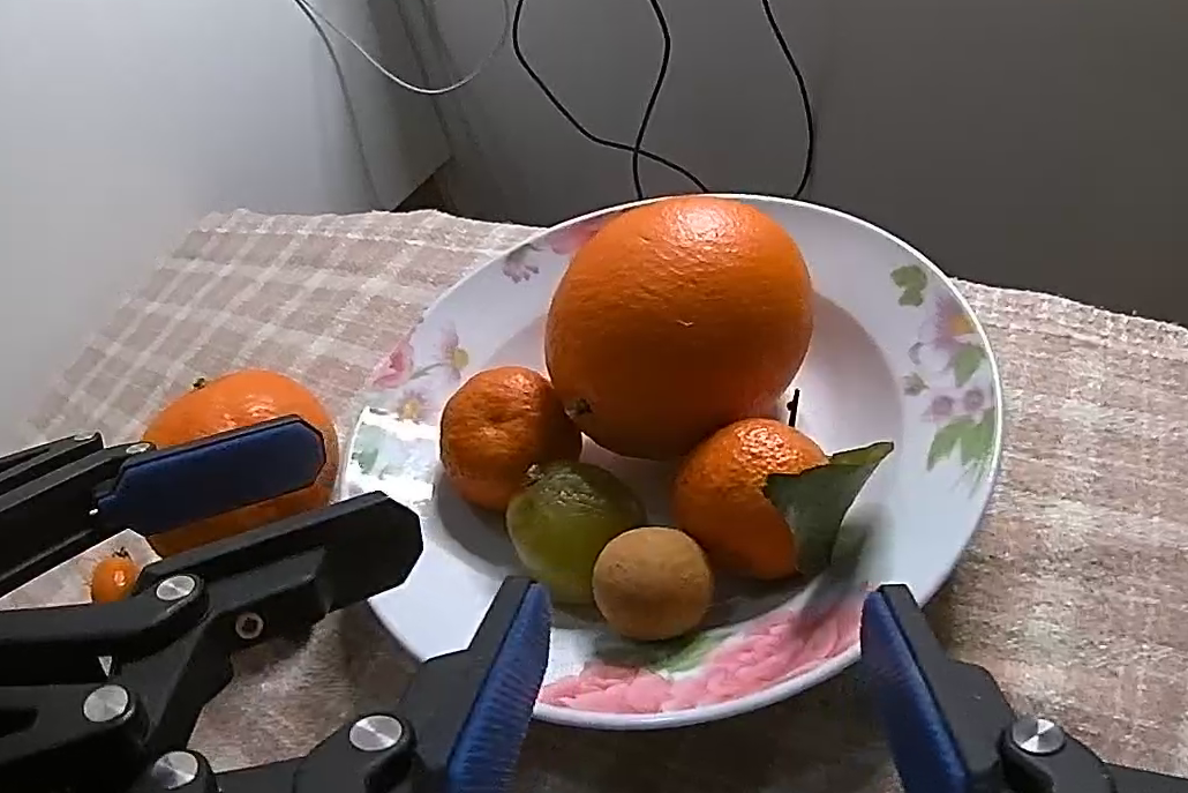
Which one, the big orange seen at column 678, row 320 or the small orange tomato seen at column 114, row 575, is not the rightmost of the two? the small orange tomato
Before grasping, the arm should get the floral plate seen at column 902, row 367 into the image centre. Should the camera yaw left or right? right
